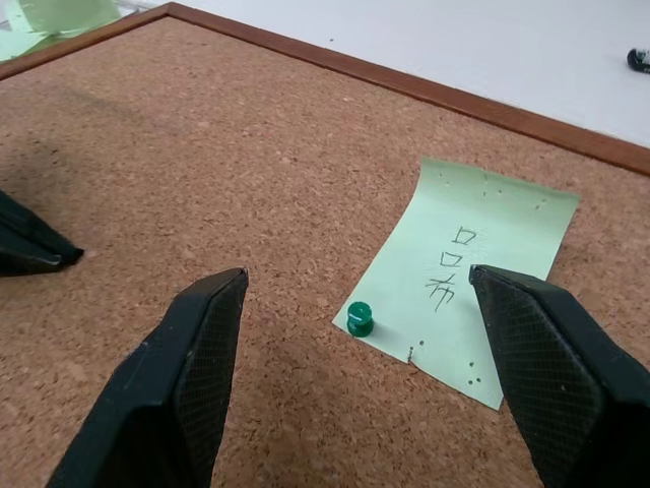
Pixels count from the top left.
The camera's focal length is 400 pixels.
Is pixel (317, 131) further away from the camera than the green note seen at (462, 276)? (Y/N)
Y.
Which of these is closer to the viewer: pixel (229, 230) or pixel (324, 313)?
Pixel (324, 313).
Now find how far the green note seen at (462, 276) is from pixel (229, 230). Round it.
0.08 metres.
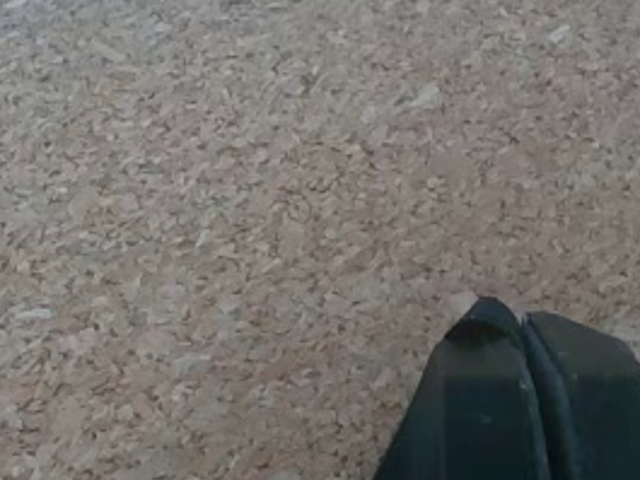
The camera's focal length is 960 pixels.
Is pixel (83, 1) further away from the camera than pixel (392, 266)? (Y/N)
Y.
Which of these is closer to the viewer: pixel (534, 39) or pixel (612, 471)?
Pixel (612, 471).
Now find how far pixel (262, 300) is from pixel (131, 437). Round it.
0.02 metres.
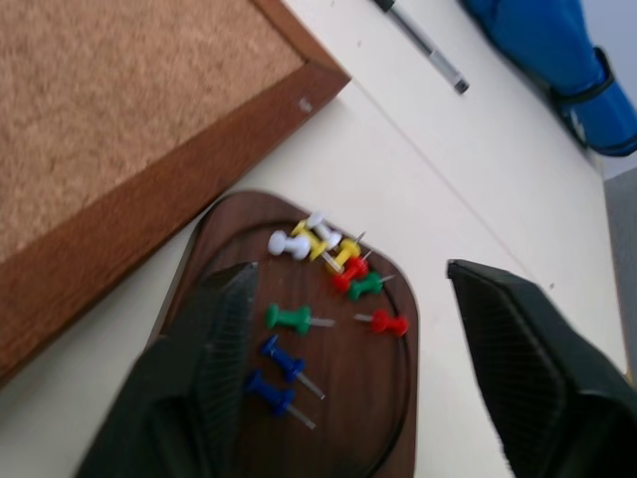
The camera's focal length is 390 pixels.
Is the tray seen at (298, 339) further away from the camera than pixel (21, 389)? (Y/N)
Y.
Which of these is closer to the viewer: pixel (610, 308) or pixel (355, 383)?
Pixel (355, 383).
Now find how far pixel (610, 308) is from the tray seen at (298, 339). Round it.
0.35 metres.
